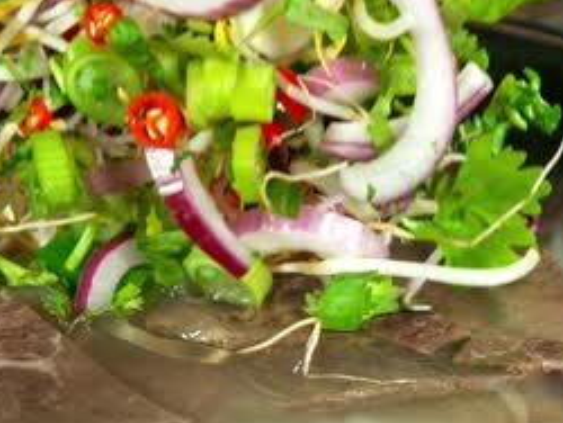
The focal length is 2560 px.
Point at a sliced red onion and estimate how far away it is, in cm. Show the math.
Pixel: (309, 235)
Edge pixels: (230, 226), (386, 244)
Span in the image = √((386 - 230)² + (244 - 226)²) = 157 px
Real span ≈ 2.4 cm
Depth = focal length · real span / span in the image = 2560 · 2.4 / 157 = 39.1 cm
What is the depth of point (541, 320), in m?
0.405
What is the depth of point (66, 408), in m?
0.365
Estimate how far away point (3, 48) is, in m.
0.406
